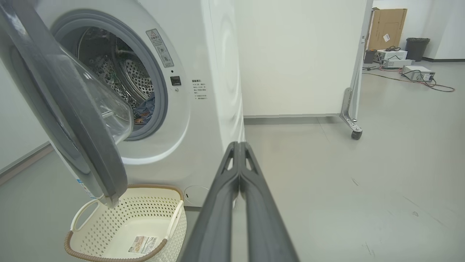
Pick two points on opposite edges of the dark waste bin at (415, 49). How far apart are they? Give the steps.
True size ≈ 22.5 cm
Edge pixels: (405, 49), (424, 50)
Apparent size = √((424 - 405)² + (50 - 49)²) = 19 px
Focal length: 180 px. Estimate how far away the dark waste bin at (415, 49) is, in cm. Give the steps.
Distance from the camera = focal length · true size / apparent size = 180 · 22.5 / 19 = 213.2 cm
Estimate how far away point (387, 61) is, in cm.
202.3
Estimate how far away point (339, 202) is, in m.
0.613
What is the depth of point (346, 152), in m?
0.838
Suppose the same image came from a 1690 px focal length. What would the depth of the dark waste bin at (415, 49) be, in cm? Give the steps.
Distance from the camera = focal length · true size / apparent size = 1690 · 22.5 / 19 = 2001.3 cm
